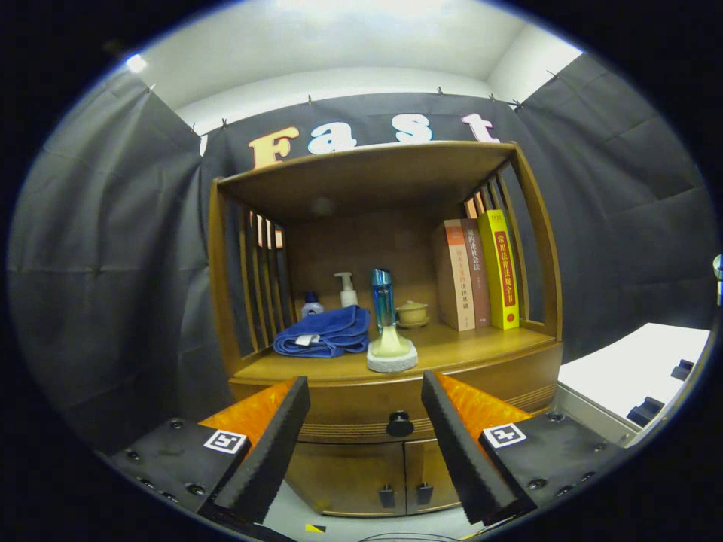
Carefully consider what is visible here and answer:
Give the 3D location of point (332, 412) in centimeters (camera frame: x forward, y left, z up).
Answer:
(32.0, 4.5, -25.1)

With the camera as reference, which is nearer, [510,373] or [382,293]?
[510,373]

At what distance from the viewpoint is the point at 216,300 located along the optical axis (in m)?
0.367

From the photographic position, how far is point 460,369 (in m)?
0.316

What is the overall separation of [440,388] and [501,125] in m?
1.921

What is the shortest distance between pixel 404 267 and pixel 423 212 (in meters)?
0.213

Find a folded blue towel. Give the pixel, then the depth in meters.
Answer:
(323,332), 0.478 meters

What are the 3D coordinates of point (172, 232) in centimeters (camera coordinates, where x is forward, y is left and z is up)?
(94.6, 93.1, 23.3)

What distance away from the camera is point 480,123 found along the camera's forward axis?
1232 millimetres

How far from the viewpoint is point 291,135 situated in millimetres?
1292

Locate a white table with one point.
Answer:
(631, 369)

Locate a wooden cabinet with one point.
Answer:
(534, 248)

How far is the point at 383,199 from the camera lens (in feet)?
2.117

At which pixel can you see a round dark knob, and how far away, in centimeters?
(399, 424), 27.3 centimeters

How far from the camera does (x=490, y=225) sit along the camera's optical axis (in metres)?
0.471

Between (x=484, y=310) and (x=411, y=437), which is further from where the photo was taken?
(x=484, y=310)

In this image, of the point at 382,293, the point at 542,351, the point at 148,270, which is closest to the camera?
the point at 542,351

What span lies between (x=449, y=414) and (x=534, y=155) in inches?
71.12

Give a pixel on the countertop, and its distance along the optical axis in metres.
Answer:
(473, 346), 0.390 metres

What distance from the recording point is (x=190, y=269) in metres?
1.012

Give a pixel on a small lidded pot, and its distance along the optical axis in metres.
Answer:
(412, 313), 0.624 metres

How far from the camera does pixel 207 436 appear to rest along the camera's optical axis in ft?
0.182

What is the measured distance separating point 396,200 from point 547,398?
0.652 m
